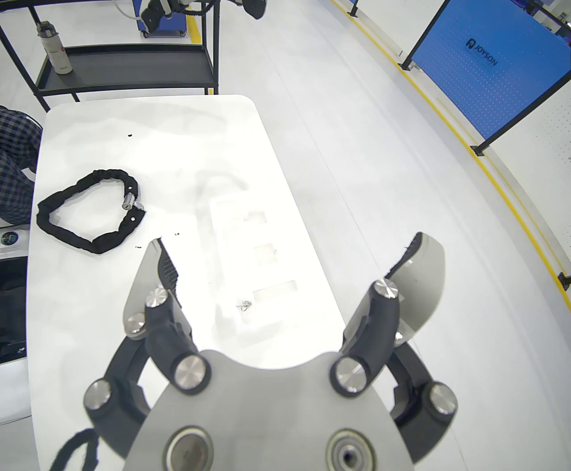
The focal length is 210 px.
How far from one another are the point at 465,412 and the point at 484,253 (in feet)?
3.735

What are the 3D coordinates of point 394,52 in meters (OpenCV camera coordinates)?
(1.706, -2.570, 2.833)

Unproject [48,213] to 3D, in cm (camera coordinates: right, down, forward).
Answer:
(-48.1, -3.7, 42.5)

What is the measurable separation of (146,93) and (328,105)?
1.425 meters

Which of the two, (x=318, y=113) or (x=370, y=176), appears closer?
(x=370, y=176)

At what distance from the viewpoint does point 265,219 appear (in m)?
0.507

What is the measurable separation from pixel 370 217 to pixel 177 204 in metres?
1.251

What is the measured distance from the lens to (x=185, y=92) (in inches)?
58.07

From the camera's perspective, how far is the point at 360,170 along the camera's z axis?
62.18 inches

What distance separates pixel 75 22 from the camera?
1.527m

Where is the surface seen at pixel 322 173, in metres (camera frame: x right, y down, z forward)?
(0.318, -0.396, 1.477)

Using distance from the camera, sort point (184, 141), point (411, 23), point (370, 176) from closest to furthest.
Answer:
point (184, 141) → point (370, 176) → point (411, 23)

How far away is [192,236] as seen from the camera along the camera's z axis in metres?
0.483

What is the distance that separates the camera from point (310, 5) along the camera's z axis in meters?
2.887

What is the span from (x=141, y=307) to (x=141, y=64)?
1328mm

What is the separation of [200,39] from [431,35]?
2785 millimetres

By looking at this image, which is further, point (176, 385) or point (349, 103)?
point (349, 103)

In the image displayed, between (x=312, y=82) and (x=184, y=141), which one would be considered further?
(x=312, y=82)

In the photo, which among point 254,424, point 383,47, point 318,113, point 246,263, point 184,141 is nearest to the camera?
point 254,424

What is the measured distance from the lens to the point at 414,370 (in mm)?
73

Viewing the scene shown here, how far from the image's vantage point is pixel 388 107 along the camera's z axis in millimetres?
2075

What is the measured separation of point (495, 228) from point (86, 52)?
3.056 metres

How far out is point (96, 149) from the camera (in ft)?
1.690
